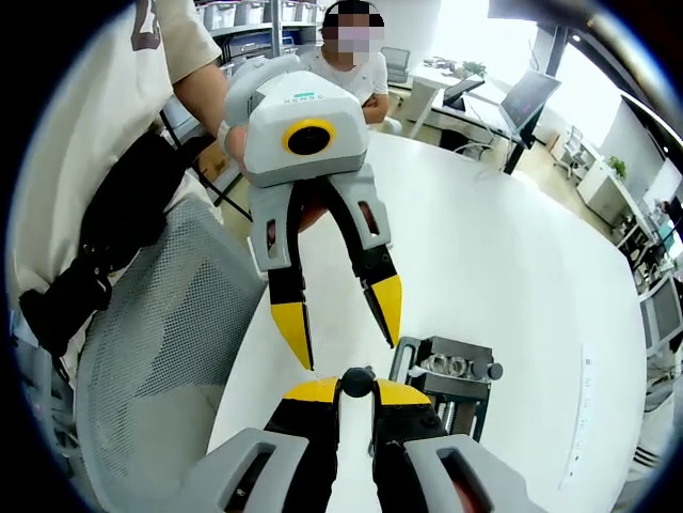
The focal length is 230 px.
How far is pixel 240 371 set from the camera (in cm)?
22.7

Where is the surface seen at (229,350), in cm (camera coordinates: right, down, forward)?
(-17.5, 11.6, 27.9)

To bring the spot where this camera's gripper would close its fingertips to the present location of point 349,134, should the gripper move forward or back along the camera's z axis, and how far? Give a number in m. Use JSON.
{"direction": "back", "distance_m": 0.019}

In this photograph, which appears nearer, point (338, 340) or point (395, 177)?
point (338, 340)

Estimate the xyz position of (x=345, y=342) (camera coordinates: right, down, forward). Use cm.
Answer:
(-0.7, 8.4, 25.3)

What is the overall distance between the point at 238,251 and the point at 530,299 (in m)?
0.446

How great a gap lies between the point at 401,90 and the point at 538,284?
13.095 feet

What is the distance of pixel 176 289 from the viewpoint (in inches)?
7.83

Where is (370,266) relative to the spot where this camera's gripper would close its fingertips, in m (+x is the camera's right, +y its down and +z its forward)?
(0.008, -0.064, 0.018)

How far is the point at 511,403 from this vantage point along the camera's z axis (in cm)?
20.6

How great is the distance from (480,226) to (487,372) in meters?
0.275

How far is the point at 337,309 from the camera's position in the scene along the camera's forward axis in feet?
0.898

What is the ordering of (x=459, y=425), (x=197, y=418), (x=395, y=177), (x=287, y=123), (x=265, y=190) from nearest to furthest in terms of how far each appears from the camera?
(x=287, y=123)
(x=265, y=190)
(x=459, y=425)
(x=197, y=418)
(x=395, y=177)

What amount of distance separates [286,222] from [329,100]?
0.078 meters

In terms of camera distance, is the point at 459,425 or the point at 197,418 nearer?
the point at 459,425

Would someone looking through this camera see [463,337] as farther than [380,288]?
Yes

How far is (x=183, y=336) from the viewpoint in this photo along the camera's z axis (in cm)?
21.0

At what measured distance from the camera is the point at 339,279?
295 millimetres

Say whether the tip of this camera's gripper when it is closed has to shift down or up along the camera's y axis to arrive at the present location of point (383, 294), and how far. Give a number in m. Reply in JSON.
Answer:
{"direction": "up", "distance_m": 0.046}

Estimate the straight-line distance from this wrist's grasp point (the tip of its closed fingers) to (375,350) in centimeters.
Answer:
13.0

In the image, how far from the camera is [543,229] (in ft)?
1.241

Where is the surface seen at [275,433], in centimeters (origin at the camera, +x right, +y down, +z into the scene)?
(-2.3, 4.9, 5.2)

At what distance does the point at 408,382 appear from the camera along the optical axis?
226 mm

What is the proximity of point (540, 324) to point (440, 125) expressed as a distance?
7.847 ft

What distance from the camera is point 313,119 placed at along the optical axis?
0.089 metres

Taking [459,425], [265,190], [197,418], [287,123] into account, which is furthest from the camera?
[197,418]
